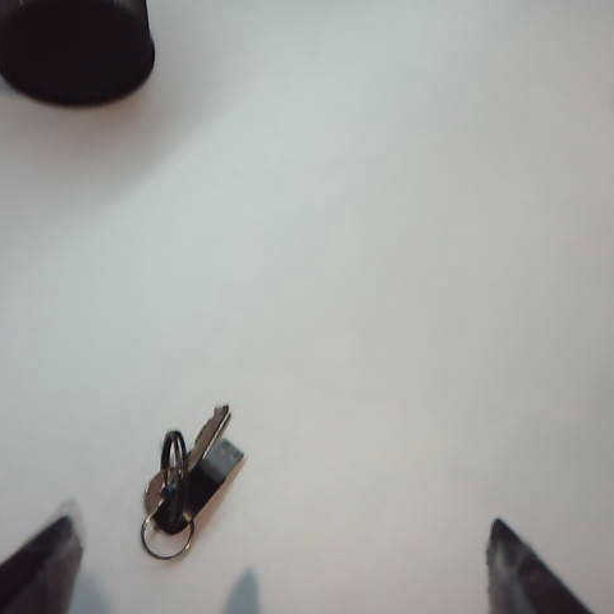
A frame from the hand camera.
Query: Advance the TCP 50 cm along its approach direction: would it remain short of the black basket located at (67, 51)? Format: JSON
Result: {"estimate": false}
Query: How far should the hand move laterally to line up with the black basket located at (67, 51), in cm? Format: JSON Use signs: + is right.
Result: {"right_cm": -13.6}
